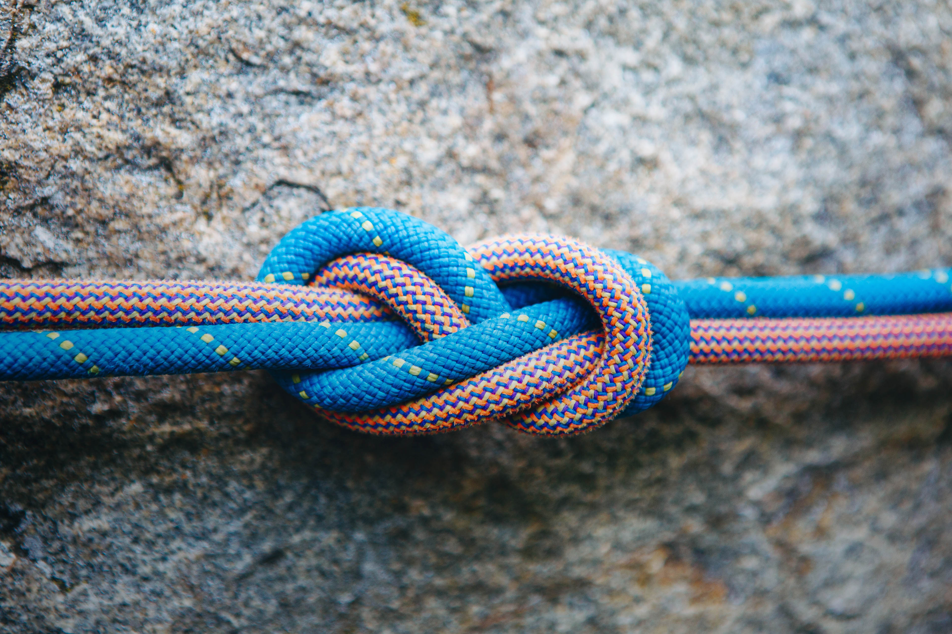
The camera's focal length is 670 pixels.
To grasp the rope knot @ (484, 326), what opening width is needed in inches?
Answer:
Approx. 1.5 inches
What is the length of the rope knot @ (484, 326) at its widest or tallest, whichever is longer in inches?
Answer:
Approx. 3.6 inches
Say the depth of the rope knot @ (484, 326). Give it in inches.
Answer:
Approx. 5.5 inches
